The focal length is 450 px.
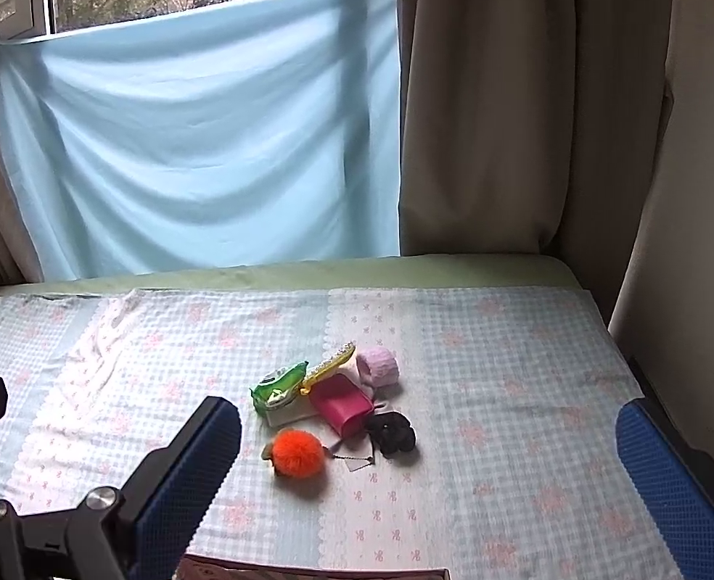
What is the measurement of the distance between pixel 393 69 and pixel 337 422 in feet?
2.628

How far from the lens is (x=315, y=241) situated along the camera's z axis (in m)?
1.249

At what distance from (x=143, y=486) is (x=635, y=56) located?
3.178 feet

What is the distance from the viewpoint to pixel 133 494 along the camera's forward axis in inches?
3.04

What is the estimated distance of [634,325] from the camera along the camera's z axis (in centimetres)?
91.7

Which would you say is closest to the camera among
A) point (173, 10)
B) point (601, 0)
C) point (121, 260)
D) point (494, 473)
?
point (494, 473)

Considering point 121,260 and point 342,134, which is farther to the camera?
point 121,260

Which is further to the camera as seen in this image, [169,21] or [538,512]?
[169,21]

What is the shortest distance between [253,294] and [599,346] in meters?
0.708

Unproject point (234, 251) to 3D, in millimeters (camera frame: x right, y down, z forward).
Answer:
(-361, -108, 1259)

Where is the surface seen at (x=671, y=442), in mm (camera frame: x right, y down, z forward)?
(70, 36, 79)

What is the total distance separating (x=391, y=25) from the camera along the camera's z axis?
905 mm

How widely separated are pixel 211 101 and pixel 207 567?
998mm

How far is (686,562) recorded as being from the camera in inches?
2.40

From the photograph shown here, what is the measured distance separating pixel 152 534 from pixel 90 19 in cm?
129.7

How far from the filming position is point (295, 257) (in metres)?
1.277

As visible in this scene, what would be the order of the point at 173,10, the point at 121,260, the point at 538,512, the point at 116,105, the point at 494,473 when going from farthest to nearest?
the point at 121,260
the point at 116,105
the point at 173,10
the point at 494,473
the point at 538,512

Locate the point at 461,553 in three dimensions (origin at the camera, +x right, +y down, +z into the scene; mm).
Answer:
(122, 343, 489)

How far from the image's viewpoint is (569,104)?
766 millimetres

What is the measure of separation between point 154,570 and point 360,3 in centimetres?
107.3

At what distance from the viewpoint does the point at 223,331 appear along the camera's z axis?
0.857 meters

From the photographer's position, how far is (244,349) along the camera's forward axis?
821mm

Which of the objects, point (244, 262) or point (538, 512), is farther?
point (244, 262)
